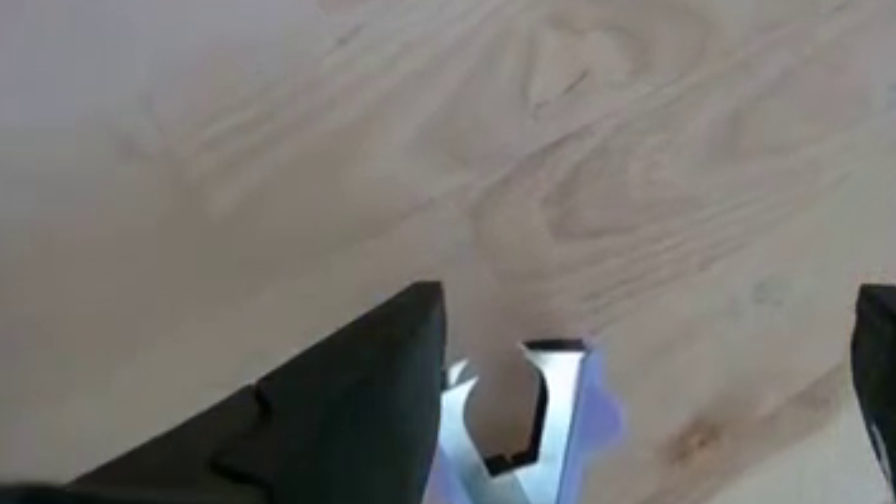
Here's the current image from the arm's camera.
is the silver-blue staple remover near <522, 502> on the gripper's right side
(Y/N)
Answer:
N.
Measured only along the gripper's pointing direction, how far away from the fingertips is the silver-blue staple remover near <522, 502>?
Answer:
5.1 centimeters.
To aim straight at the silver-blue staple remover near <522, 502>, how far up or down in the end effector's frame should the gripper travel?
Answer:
Down: 7.9 centimeters.
